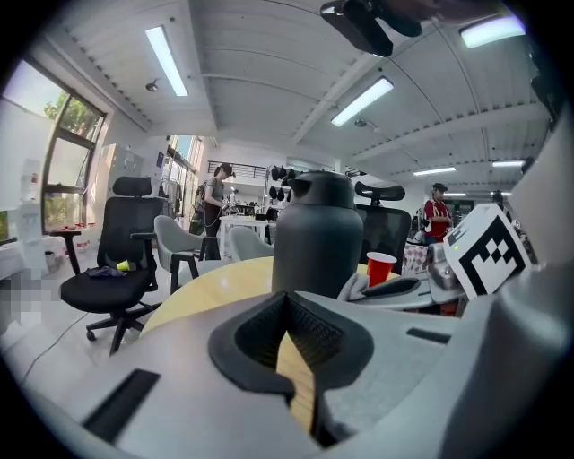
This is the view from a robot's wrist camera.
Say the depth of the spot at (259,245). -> About 0.872 m.
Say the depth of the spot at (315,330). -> About 0.076 m.
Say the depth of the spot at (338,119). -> About 1.802 m.
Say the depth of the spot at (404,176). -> About 3.732 m.
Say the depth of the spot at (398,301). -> About 0.104 m.
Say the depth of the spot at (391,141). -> About 2.396 m.
